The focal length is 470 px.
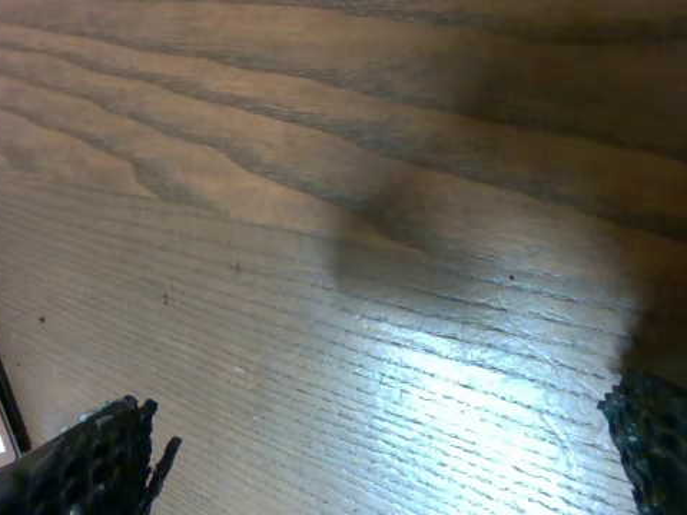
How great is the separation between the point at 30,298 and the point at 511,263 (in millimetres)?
211

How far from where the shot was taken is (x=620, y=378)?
0.10 m

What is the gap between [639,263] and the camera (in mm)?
94

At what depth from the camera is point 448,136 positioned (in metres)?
0.11

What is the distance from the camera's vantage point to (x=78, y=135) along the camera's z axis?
0.18 meters

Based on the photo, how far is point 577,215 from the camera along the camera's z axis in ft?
0.32

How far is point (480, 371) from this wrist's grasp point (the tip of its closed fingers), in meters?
0.04

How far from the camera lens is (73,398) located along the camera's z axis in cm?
21.3

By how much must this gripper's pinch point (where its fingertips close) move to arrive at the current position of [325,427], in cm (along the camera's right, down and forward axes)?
(-0.9, 1.8, 5.0)

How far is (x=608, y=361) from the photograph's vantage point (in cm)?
10.1

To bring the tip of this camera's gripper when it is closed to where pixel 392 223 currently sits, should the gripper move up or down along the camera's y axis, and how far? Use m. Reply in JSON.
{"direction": "up", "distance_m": 0.043}

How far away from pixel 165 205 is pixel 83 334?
80 millimetres

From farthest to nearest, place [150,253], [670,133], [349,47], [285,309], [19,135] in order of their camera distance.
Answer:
[19,135]
[150,253]
[285,309]
[349,47]
[670,133]

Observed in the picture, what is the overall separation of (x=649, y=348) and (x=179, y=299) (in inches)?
5.56

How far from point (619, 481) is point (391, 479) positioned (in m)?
0.07

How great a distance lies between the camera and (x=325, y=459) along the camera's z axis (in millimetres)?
147

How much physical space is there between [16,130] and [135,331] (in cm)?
9.8

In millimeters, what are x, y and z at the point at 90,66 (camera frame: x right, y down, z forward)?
(-88, -67, 166)

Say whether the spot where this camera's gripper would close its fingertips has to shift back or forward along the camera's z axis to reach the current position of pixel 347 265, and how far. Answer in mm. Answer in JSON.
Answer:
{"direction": "forward", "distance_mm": 35}

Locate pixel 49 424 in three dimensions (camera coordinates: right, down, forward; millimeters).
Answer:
(-142, 81, 230)

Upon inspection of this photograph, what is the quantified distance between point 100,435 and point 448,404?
3.19 inches

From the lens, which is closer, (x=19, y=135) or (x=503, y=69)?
(x=503, y=69)

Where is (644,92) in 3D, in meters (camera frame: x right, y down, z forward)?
(0.060, -0.033, 0.088)

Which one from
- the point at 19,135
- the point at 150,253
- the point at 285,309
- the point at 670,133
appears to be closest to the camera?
the point at 670,133

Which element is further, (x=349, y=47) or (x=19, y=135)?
(x=19, y=135)

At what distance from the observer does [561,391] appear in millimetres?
107

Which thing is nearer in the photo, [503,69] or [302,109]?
[503,69]
